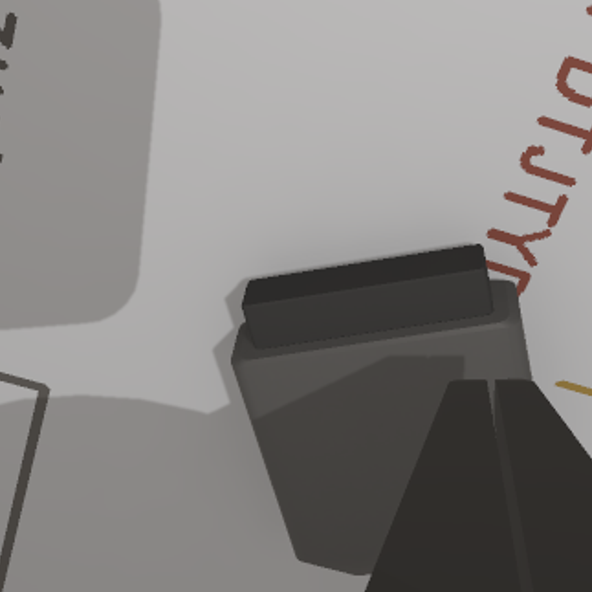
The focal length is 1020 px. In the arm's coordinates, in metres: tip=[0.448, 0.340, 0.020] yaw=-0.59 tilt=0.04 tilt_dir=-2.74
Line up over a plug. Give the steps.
Plug: pixel (365, 383)
Where the gripper would land: (481, 307)
Gap right in the picture ~ -0.015 m
Gap up in the picture ~ -0.010 m
Picture right, in the arm's axes = (cos(yaw), sin(yaw)) = (cos(-0.59), sin(-0.59)) = (0.831, -0.556)
Picture up, in the arm's axes = (-sin(yaw), cos(yaw)) = (0.556, 0.831)
Move = gap right * picture right + gap up * picture up = -0.015 * (0.831, -0.556) + (-0.010) * (0.556, 0.831) = (-0.018, 0.000) m
Target = tip + move = (0.448, 0.340) + (-0.018, 0.000) = (0.430, 0.340) m
Length of the move = sqrt((-0.018)**2 + 0.000**2) = 0.018 m
Lined up before the move (within 0.02 m)? 0.018 < 0.02, so yes
